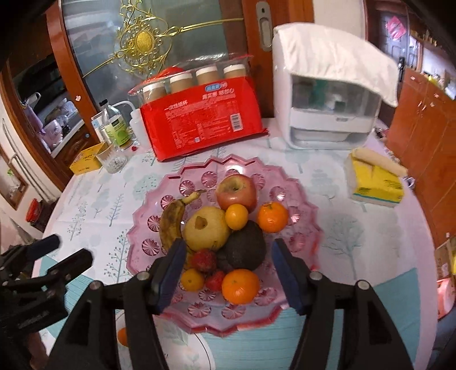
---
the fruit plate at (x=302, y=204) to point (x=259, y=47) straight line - 43.6 centimeters
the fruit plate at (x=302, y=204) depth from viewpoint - 23.4 centimeters
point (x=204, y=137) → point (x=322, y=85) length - 28.9 centimeters
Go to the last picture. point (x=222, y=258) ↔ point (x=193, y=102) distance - 32.6 centimeters
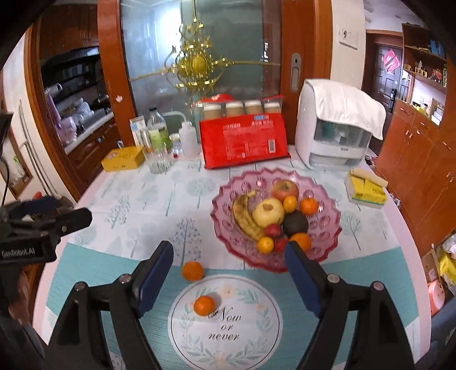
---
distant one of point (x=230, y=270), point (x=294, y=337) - point (x=230, y=270)
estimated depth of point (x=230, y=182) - 40.8 centimeters
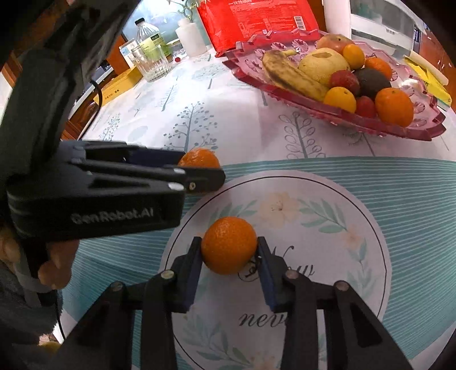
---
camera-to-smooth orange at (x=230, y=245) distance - 9.7 centimeters
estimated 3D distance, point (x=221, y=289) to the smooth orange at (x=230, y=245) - 5.1 centimeters
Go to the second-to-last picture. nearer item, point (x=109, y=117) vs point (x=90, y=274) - point (x=90, y=274)
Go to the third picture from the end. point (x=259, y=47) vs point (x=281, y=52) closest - point (x=281, y=52)
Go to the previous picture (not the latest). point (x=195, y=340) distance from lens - 22.1 centimeters
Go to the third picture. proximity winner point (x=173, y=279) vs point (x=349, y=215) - point (x=173, y=279)
